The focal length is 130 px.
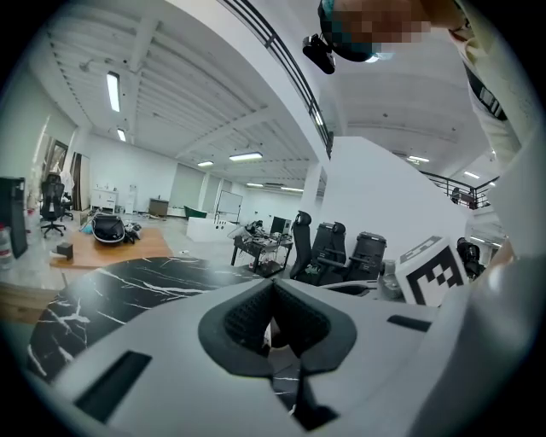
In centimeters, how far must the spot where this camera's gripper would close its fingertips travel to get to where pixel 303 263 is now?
138.7

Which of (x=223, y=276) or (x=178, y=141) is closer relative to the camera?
(x=223, y=276)

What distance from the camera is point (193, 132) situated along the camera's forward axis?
284.7 centimetres

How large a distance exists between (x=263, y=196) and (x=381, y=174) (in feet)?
17.58

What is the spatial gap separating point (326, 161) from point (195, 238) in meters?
4.34

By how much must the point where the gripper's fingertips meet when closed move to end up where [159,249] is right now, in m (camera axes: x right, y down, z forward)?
(-1.083, 0.260, 0.867)

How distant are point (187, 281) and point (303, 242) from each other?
1282 mm

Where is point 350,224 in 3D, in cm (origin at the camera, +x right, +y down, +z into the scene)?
(208.1, 19.7, 316.1)

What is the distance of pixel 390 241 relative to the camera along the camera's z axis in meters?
2.62

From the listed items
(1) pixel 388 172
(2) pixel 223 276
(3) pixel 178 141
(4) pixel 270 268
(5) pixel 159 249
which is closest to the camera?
(2) pixel 223 276

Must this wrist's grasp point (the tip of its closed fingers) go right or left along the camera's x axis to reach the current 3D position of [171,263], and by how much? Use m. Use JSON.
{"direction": "left", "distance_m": 0.452}

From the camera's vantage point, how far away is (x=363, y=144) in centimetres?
311.4

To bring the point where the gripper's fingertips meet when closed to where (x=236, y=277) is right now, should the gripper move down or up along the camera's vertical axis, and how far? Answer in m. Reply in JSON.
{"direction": "down", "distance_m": 0.219}

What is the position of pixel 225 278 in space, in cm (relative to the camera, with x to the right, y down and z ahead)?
(-19.8, 26.3, 50.0)

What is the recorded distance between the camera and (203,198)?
569.4 centimetres

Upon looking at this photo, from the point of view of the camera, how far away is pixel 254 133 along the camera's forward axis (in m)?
2.62

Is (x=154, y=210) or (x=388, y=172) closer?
(x=388, y=172)

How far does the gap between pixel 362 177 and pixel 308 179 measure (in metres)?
1.68

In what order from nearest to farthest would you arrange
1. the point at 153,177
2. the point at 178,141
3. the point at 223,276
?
the point at 223,276, the point at 178,141, the point at 153,177

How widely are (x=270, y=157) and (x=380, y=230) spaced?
3793mm

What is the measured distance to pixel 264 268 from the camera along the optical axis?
2.21 m

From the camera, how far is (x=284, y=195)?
20.851 feet

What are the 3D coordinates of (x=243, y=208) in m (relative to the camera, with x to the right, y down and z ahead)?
(-1.675, -0.467, 7.363)

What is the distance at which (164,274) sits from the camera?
38.2 centimetres

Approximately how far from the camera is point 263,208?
22.391 ft

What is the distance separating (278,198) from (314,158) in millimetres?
3869

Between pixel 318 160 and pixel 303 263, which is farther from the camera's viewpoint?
pixel 318 160
